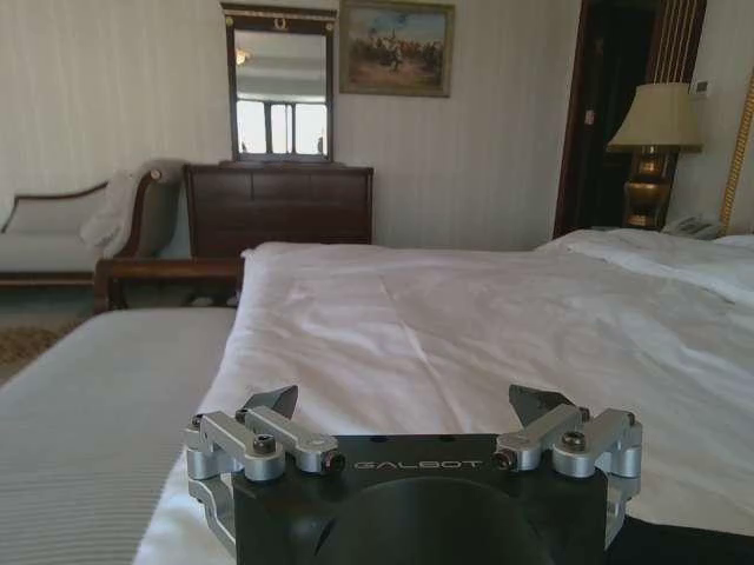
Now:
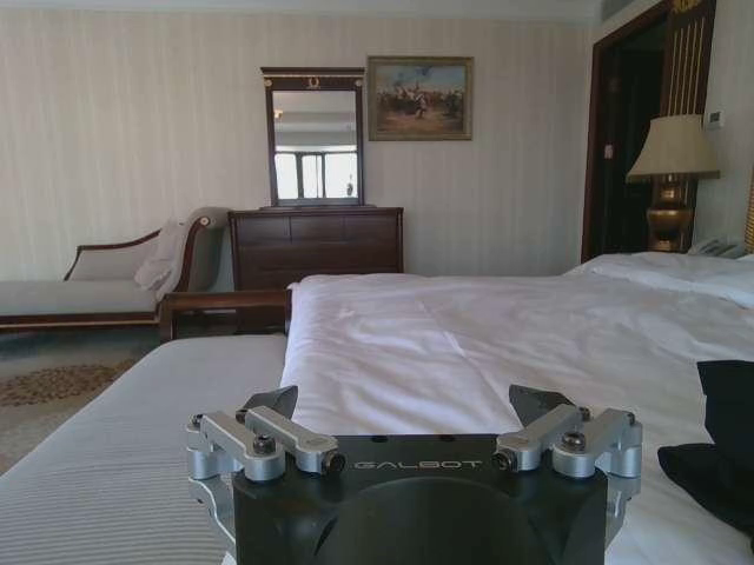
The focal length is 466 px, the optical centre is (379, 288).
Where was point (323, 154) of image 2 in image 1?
[293, 104]
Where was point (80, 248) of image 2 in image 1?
[18, 199]
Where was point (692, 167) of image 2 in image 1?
[675, 140]
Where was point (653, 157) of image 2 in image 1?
[636, 127]
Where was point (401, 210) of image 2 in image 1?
[371, 170]
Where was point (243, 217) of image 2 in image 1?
[200, 171]
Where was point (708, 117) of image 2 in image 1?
[695, 86]
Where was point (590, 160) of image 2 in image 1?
[570, 126]
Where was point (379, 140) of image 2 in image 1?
[351, 93]
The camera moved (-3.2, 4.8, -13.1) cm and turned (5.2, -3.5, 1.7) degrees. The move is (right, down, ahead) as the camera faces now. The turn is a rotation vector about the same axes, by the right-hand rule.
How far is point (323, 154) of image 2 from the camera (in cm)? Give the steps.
Match in image 1: (293, 104)
Lens distortion: small
With the camera's turn undone = (293, 104) rotated by (-5.2, 3.5, -1.7) degrees = (320, 155)
Parallax in x = 320 - 323 = -3 px, too small to triangulate
Depth: about 348.8 cm
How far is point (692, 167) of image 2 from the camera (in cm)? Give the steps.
Match in image 1: (675, 140)
Lens distortion: small
With the camera's turn undone = (675, 140) rotated by (-5.2, 3.5, -1.7) degrees = (704, 171)
Parallax in x = 704 - 692 = 12 px
Pixels from centre = 704 - 379 = 325 px
Depth = (focal length * move right - pixels from centre * move ahead) / parallax = (466 * (-3.2) - 325 * (-13.1)) / 12 = (-1491.2 - (-4257.5)) / 12 = 2766.3 / 12 = 230.5 cm
